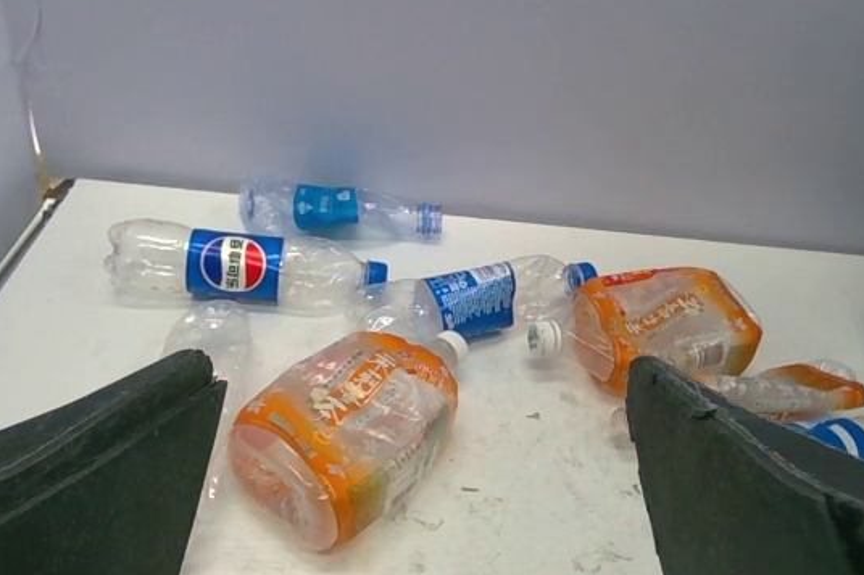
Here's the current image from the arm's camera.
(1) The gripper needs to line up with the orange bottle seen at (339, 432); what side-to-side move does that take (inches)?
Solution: left by 2.4 inches
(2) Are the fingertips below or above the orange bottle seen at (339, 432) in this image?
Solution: above
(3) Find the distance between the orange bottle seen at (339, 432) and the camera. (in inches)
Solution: 17.3 inches
